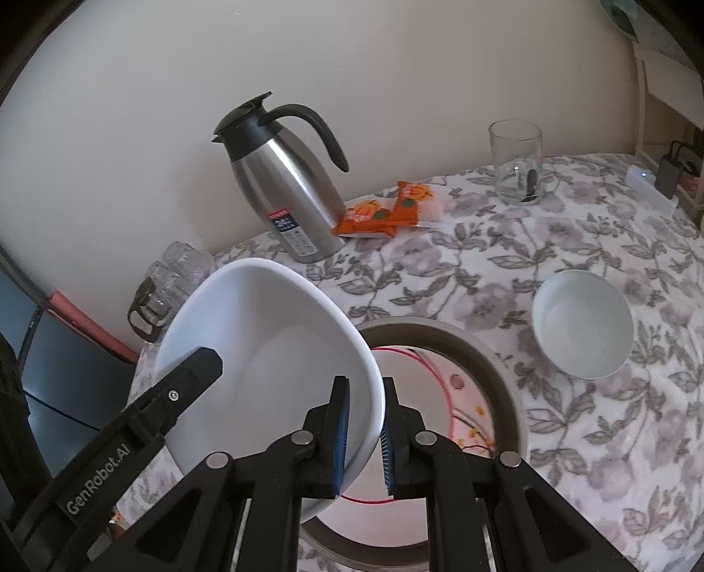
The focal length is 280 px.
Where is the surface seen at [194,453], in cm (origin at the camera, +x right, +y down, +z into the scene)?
(-8.2, 8.3, 10.5)

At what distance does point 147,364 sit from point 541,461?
0.777 metres

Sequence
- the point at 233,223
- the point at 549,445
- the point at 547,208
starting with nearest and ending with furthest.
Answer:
the point at 549,445 < the point at 547,208 < the point at 233,223

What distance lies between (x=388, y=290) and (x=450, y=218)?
0.148 meters

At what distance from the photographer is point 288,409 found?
0.469 feet

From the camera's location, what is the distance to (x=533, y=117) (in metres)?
0.366

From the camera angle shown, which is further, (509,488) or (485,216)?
(485,216)

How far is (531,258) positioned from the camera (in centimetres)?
29.5

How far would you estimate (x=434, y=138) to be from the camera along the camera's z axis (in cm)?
44.1

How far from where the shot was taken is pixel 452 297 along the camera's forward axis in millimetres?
314

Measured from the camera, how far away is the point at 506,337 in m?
0.257

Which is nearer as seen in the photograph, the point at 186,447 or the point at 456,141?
the point at 186,447

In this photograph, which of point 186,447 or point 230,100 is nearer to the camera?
point 186,447

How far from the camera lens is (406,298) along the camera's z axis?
0.341 metres

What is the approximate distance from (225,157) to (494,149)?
0.487 m

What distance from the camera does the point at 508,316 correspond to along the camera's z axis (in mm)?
269

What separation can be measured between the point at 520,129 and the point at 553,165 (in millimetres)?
139

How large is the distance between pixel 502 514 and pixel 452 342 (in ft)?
0.609

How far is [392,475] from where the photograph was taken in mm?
63

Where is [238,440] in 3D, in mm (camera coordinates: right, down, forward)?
(-67, 87, 132)

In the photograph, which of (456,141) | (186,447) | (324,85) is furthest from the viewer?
(456,141)

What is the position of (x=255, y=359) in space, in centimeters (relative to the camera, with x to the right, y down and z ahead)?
(-5.7, 4.3, 15.3)

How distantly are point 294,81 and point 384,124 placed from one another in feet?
0.579
